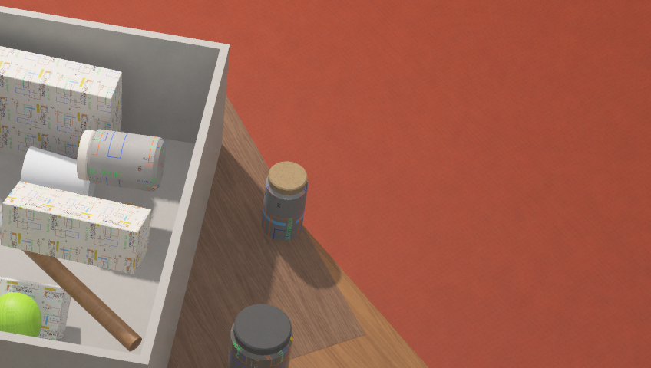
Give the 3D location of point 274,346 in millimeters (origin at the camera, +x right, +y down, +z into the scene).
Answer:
(-69, 219, 2246)

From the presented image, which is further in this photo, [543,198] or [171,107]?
[543,198]

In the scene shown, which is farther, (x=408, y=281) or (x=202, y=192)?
(x=408, y=281)

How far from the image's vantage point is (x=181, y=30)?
376.5 centimetres

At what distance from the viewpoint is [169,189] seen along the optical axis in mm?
2602

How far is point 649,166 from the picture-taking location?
362.9 centimetres

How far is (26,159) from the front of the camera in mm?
2501

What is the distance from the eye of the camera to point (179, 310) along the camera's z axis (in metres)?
2.424

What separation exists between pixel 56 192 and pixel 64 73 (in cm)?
26.3

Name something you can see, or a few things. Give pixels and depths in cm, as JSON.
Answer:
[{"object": "jar", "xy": [121, 159], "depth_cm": 243.9}]

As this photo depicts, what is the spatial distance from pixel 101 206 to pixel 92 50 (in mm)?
346

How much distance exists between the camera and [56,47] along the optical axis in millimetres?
2554

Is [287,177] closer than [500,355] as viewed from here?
Yes

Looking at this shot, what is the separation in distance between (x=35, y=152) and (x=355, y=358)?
57.2cm

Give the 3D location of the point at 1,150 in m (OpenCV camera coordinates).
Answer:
(-0.507, -0.052, 2.616)

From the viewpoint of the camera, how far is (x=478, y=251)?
11.219 feet

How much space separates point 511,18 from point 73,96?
164.5 centimetres

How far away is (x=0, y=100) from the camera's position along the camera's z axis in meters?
2.531
